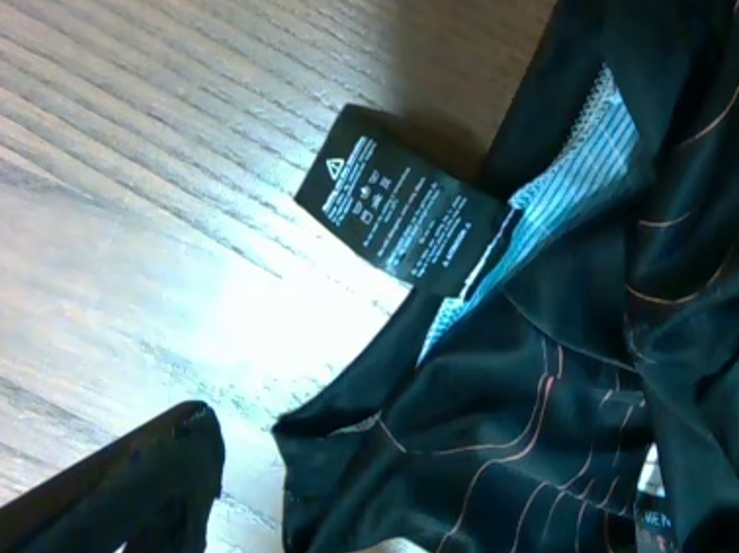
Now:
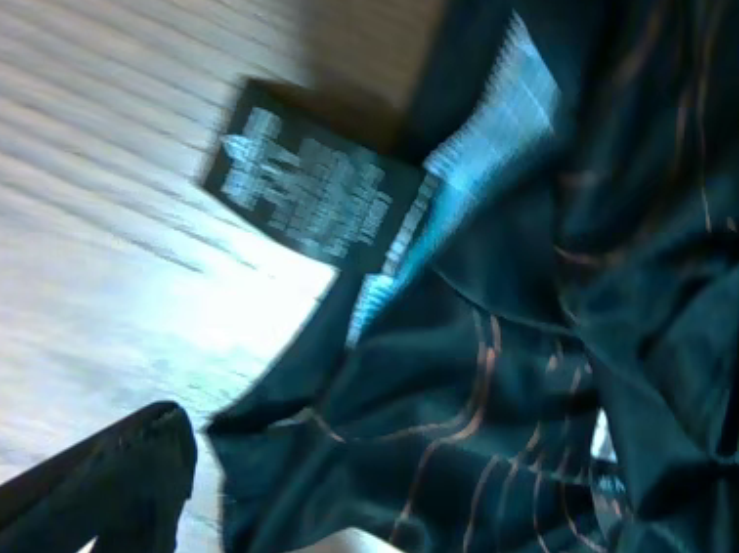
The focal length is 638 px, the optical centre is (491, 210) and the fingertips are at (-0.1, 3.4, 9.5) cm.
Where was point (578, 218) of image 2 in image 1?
[651, 260]
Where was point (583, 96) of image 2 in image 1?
[664, 148]
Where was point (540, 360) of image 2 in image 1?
[597, 391]
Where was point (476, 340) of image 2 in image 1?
[540, 367]
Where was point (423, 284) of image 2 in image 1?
[495, 309]
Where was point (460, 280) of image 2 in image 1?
[530, 309]
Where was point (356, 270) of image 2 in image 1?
[431, 291]
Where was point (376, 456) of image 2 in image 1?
[432, 470]
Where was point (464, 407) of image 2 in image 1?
[523, 430]
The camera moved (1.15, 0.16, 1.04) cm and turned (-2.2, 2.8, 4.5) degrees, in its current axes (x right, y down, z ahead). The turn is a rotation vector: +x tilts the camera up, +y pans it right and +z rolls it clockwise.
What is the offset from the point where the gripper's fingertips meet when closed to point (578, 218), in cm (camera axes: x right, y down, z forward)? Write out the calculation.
In image 1: (651, 260)
Lens distortion: small
Without the rotation = (651, 260) rotated by (2.2, -2.8, -4.5) degrees = (620, 224)
Disparity in x = 620 - 578 = 42 px
Pixels from centre = 620 - 491 = 129 px
Depth = (focal length × move right - pixels from centre × move ahead) / disparity = (638 × 1.15 - 129 × 1.04) / 42 = (733.7 - 134.16) / 42 = 599.54 / 42 = 14.3 cm
Right of the camera = (x - centre x) × depth / focal length = (578 - 491) × 14.3 / 638 = 2.0 cm
Down from the camera = (y - centre y) × depth / focal length = (218 - 210) × 14.3 / 638 = 0.2 cm
Offset = (right, down, depth) - fingertips = (2.0, 0.2, 14.3) - (-0.1, 3.4, 9.5) = (2.1, -3.2, 4.8) cm
Would closing now pinch that exact spot? no
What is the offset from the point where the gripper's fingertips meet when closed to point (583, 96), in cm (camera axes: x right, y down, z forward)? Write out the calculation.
In image 1: (664, 148)
Lens distortion: small
Without the rotation = (664, 148) rotated by (2.2, -2.8, -4.5) degrees = (625, 112)
Disparity in x = 625 - 583 = 42 px
Pixels from centre = 625 - 491 = 134 px
Depth = (focal length × move right - pixels from centre × move ahead) / disparity = (638 × 1.15 - 134 × 1.04) / 42 = (733.7 - 139.36) / 42 = 594.34 / 42 = 14.2 cm
Right of the camera = (x - centre x) × depth / focal length = (583 - 491) × 14.2 / 638 = 2.0 cm
Down from the camera = (y - centre y) × depth / focal length = (96 - 210) × 14.2 / 638 = -2.5 cm
Offset = (right, down, depth) - fingertips = (2.0, -2.5, 14.2) - (-0.1, 3.4, 9.5) = (2.1, -5.9, 4.7) cm
Would closing now pinch that exact spot? no
